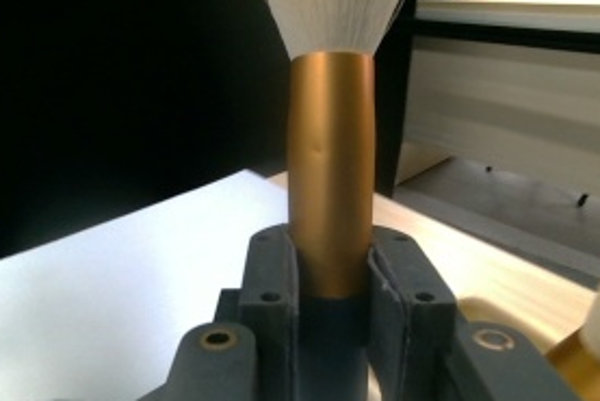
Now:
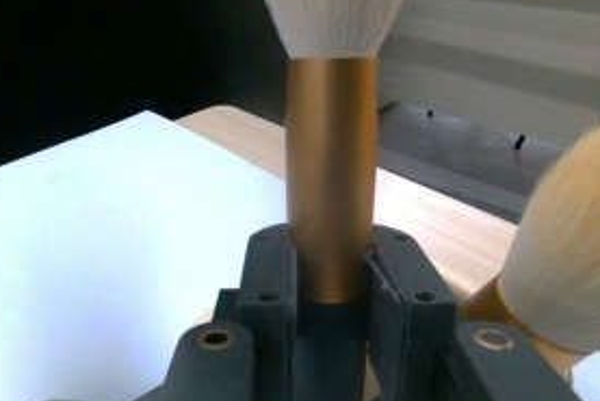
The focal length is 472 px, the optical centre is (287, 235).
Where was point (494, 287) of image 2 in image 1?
[577, 334]
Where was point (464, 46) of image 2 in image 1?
[526, 107]
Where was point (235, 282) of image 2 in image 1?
hidden
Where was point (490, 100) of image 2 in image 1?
[552, 159]
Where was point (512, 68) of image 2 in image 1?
[574, 129]
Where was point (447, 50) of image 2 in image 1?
[508, 111]
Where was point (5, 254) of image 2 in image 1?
[142, 290]
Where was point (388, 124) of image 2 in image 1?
[446, 177]
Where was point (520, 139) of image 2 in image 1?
[583, 197]
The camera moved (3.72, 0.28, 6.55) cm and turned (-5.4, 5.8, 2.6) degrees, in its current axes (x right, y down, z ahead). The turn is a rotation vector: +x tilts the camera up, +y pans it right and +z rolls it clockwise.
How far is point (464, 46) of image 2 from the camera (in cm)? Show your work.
Same point in image 1: (526, 107)
Lens distortion: small
With the camera's turn undone = (526, 107) rotated by (5.4, -5.8, -2.6) degrees = (468, 55)
Shift in y = 55 − 46 = 9 px, too small to triangulate
Depth by eye ≈ 131.3 cm
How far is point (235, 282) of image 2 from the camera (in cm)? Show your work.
Same point in image 1: hidden, so can't triangulate
Depth by eye ≈ 30.3 cm
